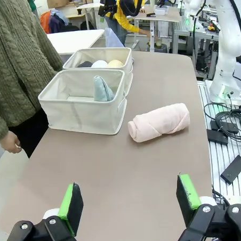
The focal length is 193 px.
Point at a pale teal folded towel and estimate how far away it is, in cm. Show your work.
Location: (102, 89)
Edge pixels: (104, 80), (104, 101)
Size in the image = 101 - 80 = 21 px
Physical size ~ 6.7 cm
Depth = focal length * physical size / size in the image = 193 * 6.7 / 21 = 61.6 cm
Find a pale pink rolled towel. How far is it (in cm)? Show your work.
Location: (160, 122)
Edge pixels: (155, 109), (162, 134)
Size in the image = sqrt((162 - 155)**2 + (134 - 109)**2) = 26 px
Physical size ~ 8.4 cm
Depth = focal length * physical size / size in the image = 193 * 8.4 / 26 = 62.4 cm
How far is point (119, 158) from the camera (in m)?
0.60
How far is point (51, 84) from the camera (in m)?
0.72
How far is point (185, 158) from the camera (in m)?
0.58
